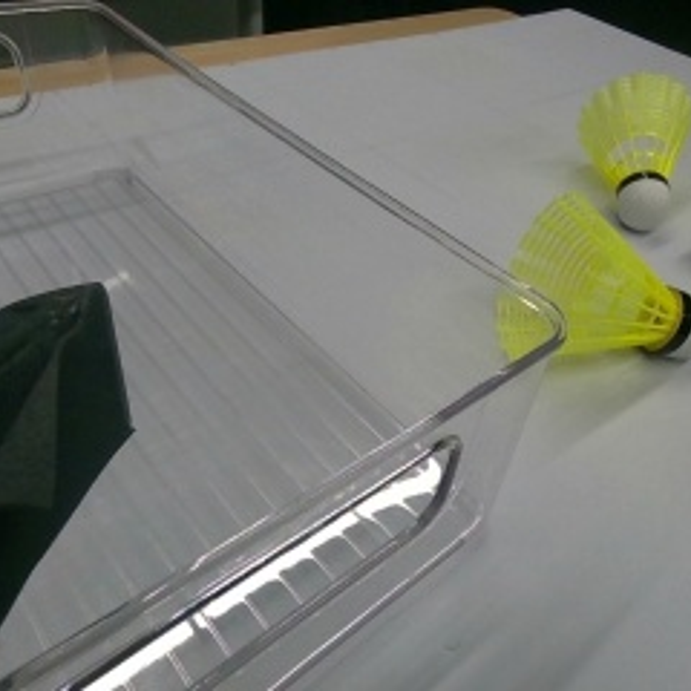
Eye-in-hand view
Q: Tell me the width of the yellow shuttlecock near (637, 113) in the real world. A rough figure will do. Spell it out.
A: Five centimetres
Q: What depth does the camera see the yellow shuttlecock near (637, 113) at? A rough figure will do. Spell it out.
A: Thirty-three centimetres
